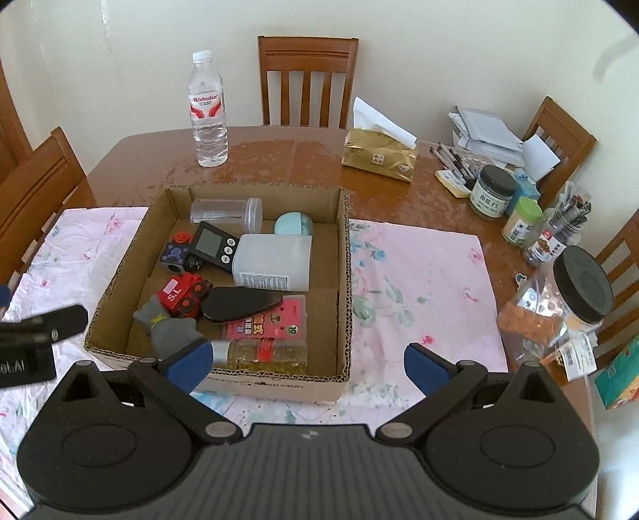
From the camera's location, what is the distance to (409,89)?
104.6 cm

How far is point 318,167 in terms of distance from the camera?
51.6 centimetres

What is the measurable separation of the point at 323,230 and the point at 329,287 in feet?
0.314

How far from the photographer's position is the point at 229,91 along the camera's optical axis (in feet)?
3.627

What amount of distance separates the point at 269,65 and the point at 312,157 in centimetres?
73.5

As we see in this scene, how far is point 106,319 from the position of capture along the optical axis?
25.6 centimetres

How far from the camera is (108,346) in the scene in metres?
0.255

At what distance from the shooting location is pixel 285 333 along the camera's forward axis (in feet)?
0.973

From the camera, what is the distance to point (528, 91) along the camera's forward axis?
898 mm

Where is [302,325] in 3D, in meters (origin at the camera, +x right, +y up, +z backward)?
(-0.008, -0.052, -0.301)

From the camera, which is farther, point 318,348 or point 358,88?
point 358,88

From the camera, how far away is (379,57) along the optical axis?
947 millimetres

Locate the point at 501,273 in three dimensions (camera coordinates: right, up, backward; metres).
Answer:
(0.293, 0.002, -0.387)

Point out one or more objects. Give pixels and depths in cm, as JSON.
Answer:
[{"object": "cardboard box", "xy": [346, 280], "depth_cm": 28.0}, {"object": "timer", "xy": [214, 245], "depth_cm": 34.4}]

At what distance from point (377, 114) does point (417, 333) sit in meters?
0.343

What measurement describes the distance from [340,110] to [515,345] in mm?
1124

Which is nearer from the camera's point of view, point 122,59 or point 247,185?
point 247,185

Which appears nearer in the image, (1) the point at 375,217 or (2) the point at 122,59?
(1) the point at 375,217
